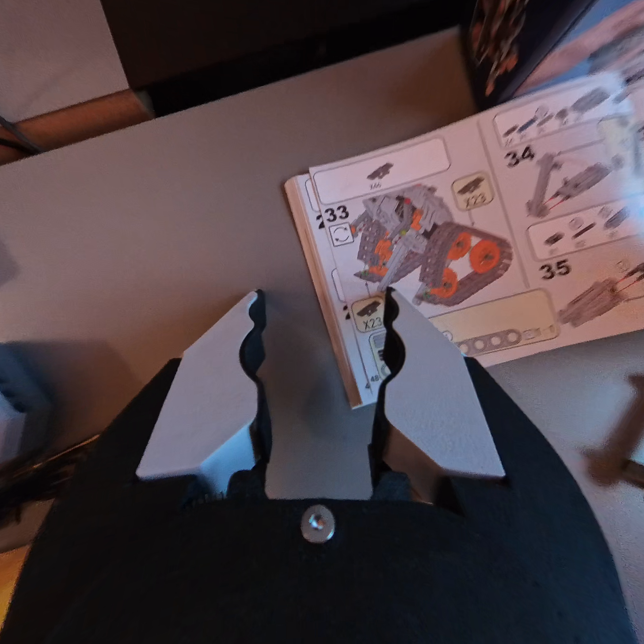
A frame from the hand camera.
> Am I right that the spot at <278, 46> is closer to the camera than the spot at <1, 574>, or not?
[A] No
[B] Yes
A
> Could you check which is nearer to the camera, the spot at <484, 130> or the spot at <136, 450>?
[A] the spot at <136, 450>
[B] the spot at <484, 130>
A
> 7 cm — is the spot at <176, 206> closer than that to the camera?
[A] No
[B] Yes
A
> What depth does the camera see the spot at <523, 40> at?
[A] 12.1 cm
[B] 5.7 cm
A
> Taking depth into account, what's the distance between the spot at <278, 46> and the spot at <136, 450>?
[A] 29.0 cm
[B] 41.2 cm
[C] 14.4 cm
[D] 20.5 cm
D
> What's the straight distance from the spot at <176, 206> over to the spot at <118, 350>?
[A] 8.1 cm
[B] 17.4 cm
A
